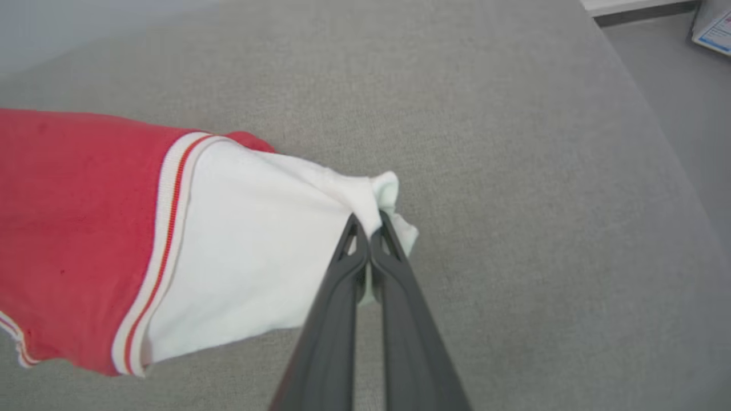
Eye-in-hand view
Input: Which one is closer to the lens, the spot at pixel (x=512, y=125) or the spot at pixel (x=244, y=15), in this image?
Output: The spot at pixel (x=512, y=125)
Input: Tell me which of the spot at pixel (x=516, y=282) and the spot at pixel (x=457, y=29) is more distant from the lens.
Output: The spot at pixel (x=457, y=29)
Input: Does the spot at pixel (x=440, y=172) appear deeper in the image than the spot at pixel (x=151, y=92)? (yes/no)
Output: No
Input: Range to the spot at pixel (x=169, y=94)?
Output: 28.6cm
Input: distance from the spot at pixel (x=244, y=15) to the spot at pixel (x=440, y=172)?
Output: 29.7cm
